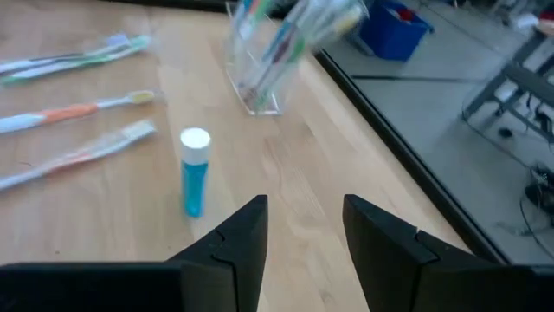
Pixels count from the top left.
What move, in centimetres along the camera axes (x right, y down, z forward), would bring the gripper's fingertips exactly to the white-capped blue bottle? [-7.4, -3.2, 10.3]
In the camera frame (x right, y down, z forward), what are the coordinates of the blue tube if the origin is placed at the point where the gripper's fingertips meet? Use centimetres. [-7.9, -0.7, 11.5]
